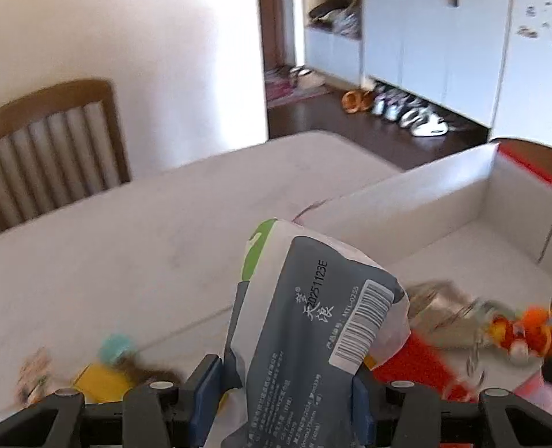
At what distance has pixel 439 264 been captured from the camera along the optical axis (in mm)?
442

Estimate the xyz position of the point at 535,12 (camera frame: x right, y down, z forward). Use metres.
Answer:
(1.127, -0.964, 1.486)

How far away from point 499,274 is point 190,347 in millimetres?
334

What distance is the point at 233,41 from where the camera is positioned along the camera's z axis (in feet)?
4.275

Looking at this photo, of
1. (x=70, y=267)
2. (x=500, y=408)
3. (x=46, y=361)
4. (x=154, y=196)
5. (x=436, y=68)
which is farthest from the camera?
(x=436, y=68)

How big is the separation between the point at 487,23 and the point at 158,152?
1.613 metres

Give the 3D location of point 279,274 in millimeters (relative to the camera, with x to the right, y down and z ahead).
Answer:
(1, 16, 139)

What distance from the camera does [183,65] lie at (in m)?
1.260

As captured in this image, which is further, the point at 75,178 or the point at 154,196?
the point at 75,178

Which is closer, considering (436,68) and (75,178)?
(75,178)

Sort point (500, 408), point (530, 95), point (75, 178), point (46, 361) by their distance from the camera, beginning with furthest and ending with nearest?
1. point (530, 95)
2. point (75, 178)
3. point (46, 361)
4. point (500, 408)

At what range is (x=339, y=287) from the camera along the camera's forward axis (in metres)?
0.133

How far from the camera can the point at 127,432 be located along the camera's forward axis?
0.254 feet

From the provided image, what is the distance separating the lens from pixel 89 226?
0.549 m

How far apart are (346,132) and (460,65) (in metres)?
0.765

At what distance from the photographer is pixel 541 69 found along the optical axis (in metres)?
1.583

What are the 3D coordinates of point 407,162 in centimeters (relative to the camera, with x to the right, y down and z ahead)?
(67.1, -32.6, 214.2)

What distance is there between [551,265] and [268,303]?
398 millimetres

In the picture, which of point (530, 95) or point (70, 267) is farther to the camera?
point (530, 95)

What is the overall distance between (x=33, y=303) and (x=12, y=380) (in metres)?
0.107

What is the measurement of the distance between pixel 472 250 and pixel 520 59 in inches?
67.07

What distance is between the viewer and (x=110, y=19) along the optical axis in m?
1.057

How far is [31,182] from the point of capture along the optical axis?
110.1 centimetres
